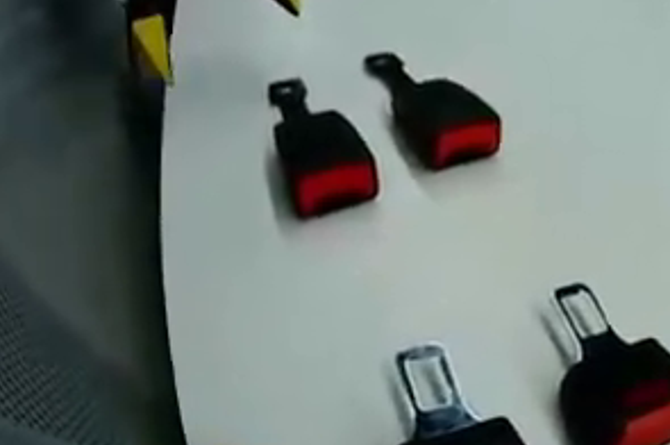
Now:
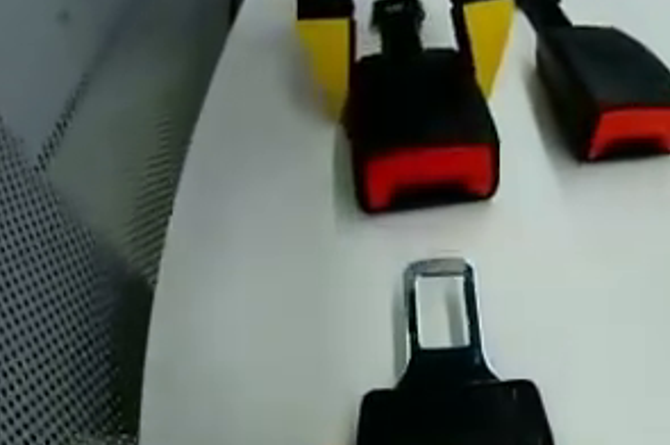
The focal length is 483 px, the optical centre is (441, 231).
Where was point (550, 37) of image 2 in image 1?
[400, 92]
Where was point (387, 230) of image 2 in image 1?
[315, 228]
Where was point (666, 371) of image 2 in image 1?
[510, 278]
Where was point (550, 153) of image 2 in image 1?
[410, 166]
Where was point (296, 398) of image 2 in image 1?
[280, 336]
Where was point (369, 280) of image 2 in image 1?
[307, 262]
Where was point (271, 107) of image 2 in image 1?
[212, 166]
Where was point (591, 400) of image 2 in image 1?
[465, 302]
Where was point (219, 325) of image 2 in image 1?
[216, 307]
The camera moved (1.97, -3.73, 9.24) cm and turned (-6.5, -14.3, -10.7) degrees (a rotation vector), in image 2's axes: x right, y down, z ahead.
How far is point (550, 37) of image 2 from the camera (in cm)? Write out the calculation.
In image 1: (400, 92)
Lens distortion: too large to triangulate
Depth ≈ 20.7 cm
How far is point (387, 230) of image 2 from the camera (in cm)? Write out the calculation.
In image 1: (315, 228)
Lens distortion: small
Corrected for the turn = (315, 228) rotated by (6.5, 14.3, 10.7) degrees = (445, 162)
Disparity in y = 162 − 230 = -68 px
Pixels from centre = 162 − 231 = -69 px
Depth = (focal length × move down − pixels from centre × move ahead) ÷ disparity = (483 × (-3.73) − (-69) × 9.24) ÷ (-68) = (-1801.59 − (-637.56)) ÷ (-68) = -1164.03 ÷ (-68) = 17.1 cm
